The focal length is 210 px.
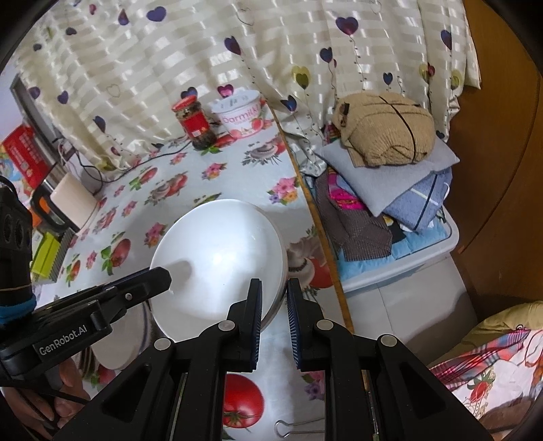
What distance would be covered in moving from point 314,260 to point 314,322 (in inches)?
5.86

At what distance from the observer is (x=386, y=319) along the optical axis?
710 millimetres

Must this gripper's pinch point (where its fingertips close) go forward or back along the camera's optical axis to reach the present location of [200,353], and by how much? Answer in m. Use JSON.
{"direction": "back", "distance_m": 0.068}

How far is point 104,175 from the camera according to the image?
1.881ft

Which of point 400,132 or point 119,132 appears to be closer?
point 400,132

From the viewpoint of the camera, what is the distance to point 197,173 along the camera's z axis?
41.4 centimetres

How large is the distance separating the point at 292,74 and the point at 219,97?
0.217 meters

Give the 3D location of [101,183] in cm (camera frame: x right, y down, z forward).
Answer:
(-66.2, -18.7, 59.9)

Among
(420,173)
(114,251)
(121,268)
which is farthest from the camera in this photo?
(420,173)

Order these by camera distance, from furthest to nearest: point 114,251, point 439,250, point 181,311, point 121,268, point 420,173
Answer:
point 439,250 → point 420,173 → point 114,251 → point 121,268 → point 181,311

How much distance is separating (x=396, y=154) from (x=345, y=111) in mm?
176

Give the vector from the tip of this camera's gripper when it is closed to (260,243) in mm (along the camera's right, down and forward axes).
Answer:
(-9, -27, 28)

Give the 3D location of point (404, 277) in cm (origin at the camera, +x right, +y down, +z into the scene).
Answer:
(59.7, 21.1, 78.1)

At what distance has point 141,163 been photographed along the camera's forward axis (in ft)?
1.913

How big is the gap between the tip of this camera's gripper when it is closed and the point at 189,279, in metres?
0.079

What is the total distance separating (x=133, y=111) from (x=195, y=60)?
232mm

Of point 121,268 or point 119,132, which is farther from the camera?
point 119,132

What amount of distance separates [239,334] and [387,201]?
50.0 cm

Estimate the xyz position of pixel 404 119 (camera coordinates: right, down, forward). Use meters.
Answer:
(0.331, -0.276, 0.384)

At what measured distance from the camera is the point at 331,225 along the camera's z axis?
56.3cm

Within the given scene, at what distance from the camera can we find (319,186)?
2.017 ft

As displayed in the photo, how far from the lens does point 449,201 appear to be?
1.684ft

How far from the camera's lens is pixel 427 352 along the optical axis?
0.566 m

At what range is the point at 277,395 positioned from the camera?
159 millimetres

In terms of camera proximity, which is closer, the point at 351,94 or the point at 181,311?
the point at 181,311

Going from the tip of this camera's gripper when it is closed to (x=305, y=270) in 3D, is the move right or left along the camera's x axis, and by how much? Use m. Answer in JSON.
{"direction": "right", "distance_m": 0.037}

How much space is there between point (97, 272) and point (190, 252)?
0.371 m
